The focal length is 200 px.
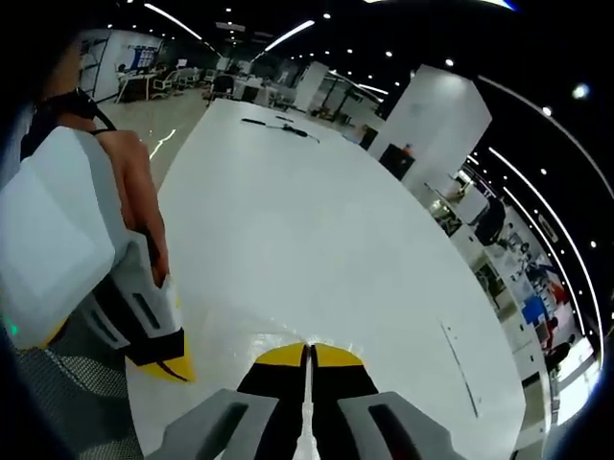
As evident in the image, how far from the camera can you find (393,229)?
23.82 inches

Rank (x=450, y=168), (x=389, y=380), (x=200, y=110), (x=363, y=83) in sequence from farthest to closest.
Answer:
(x=363, y=83) → (x=200, y=110) → (x=450, y=168) → (x=389, y=380)

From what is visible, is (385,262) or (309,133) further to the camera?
(309,133)

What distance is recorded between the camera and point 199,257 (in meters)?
0.258

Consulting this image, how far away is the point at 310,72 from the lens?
404.7 centimetres

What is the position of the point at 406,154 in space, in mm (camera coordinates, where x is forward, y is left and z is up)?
(2060, -1181, 1086)

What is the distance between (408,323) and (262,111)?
132.1cm

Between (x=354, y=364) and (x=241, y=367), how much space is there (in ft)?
0.543

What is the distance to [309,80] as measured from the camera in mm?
4210

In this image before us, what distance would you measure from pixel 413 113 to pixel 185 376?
306.9cm

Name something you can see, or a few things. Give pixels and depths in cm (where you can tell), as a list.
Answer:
- cable [284,127]
- long white table [307,220]: 42.7 cm

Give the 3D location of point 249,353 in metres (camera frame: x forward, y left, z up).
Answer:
(0.204, 0.067, -0.125)

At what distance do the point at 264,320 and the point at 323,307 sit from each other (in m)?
0.096

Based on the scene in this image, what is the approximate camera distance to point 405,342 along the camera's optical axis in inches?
12.11

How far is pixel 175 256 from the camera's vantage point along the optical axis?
240 millimetres

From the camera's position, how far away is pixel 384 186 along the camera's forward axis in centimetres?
90.3

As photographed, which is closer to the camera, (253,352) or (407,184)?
(253,352)

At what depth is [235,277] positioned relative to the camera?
0.266 m
